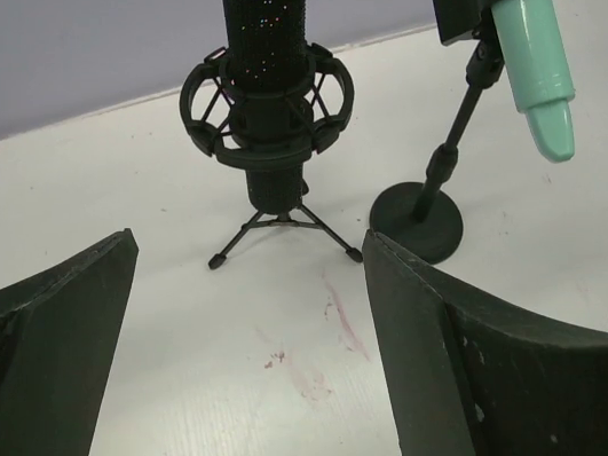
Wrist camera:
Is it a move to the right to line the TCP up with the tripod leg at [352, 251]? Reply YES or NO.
YES
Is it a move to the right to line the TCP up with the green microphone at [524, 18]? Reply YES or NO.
YES
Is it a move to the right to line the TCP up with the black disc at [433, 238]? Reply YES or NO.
YES
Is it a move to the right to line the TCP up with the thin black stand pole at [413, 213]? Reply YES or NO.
YES
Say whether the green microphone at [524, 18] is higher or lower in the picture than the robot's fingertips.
The green microphone at [524, 18] is higher in the picture.
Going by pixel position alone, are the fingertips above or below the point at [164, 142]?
The fingertips appear below the point at [164, 142] in the shot.
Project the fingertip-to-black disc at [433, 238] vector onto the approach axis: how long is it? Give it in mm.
Something like 209 millimeters.
